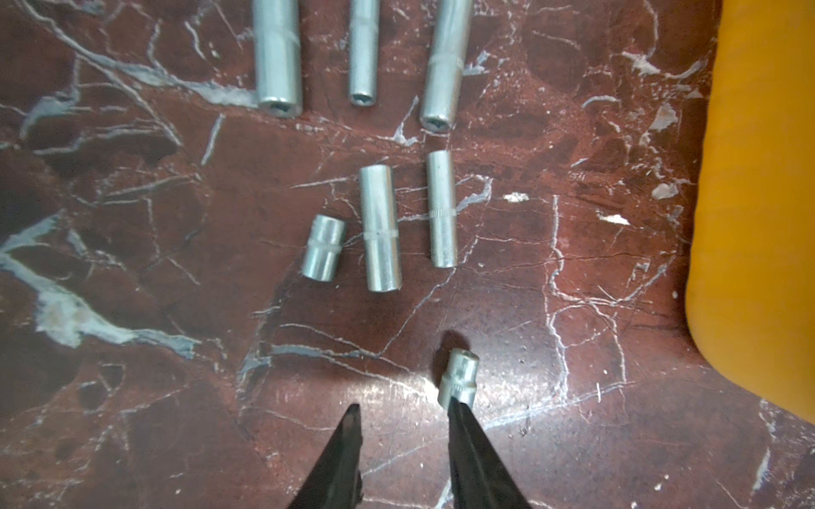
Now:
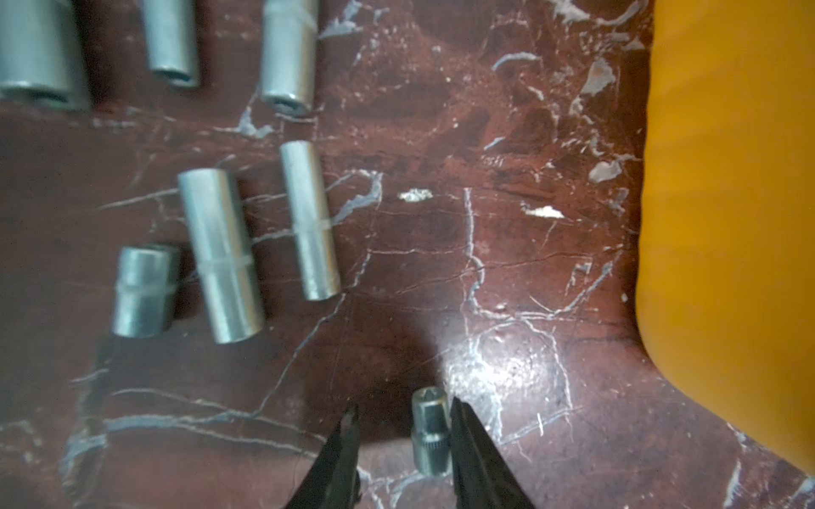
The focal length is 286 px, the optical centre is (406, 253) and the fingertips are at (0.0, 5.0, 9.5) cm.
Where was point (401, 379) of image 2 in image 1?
[491, 341]
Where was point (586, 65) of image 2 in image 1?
[655, 108]
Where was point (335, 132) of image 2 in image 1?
[461, 146]
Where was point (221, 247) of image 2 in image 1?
[381, 222]
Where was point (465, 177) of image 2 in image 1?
[554, 187]
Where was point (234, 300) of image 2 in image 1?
[386, 261]
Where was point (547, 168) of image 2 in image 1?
[619, 185]
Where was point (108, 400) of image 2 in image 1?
[277, 330]
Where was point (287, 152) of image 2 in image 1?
[435, 157]
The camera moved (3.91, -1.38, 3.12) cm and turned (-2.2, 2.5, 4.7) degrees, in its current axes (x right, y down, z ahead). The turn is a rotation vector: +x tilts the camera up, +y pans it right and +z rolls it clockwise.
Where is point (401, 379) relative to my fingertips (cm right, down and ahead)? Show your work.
Match in image 1: (491, 341)
Lens distortion: small
With the camera's turn undone = (491, 341) rotated by (2.2, -2.5, -4.7) degrees = (483, 322)
Shift in x = 483 − 401 = 82 px
Pixels from centre = 483 − 406 = 77 px
Depth = (focal length × move right − pixels from centre × move ahead) / shift = (286 × 3.91 − 77 × 3.12) / 82 = (1118.26 − 240.24) / 82 = 878.02 / 82 = 10.7 cm
Right of the camera ≈ -0.2 cm
Down from the camera ≈ 4.4 cm
Offset = (right, down, depth) − fingertips = (-0.2, 4.4, 10.7) − (0.0, 5.0, 9.5) = (-0.2, -0.6, 1.2) cm
Between the fingers? maybe
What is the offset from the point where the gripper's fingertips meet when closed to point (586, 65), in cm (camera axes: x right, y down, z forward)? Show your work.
Match in image 1: (655, 108)
Lens distortion: small
With the camera's turn undone = (655, 108) rotated by (2.2, -2.5, -4.7) degrees = (626, 80)
Shift in x = 626 − 586 = 40 px
Pixels from centre = 626 − 406 = 220 px
Depth = (focal length × move right − pixels from centre × move ahead) / shift = (286 × 3.91 − 220 × 3.12) / 40 = (1118.26 − 686.4) / 40 = 431.86 / 40 = 10.8 cm
Right of the camera ≈ 6.8 cm
Down from the camera ≈ -6.7 cm
Offset = (right, down, depth) − fingertips = (6.8, -6.7, 10.8) − (0.0, 5.0, 9.5) = (6.8, -11.7, 1.3) cm
Between the fingers? no
